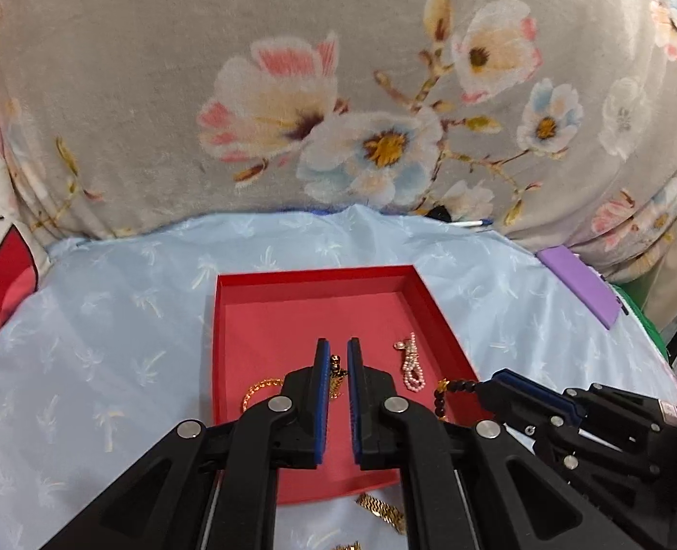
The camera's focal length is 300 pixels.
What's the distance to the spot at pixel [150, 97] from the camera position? 25.8 centimeters
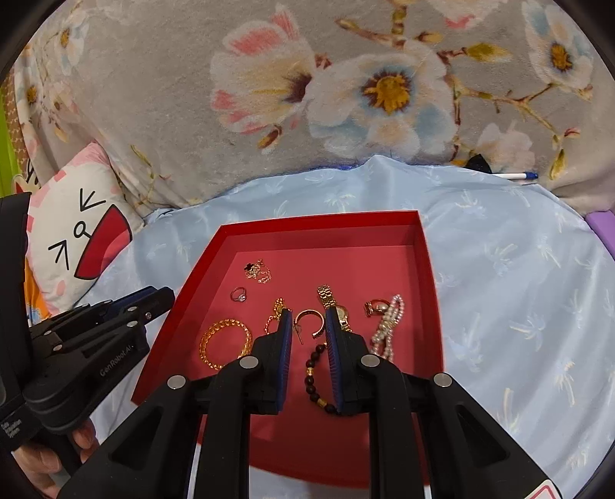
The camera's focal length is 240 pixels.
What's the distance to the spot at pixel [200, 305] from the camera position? 24.9 centimeters
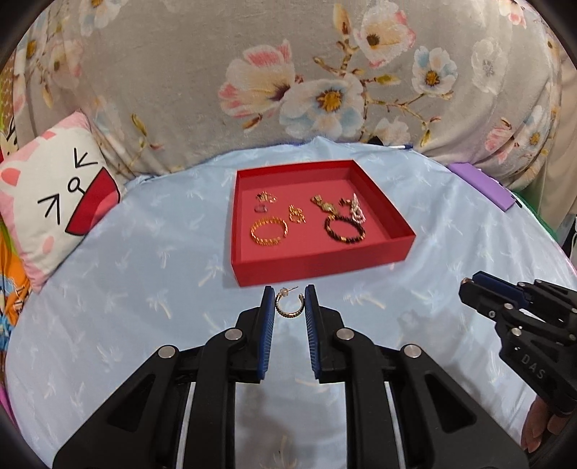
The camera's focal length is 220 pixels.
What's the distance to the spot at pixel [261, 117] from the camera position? 48.3 centimeters
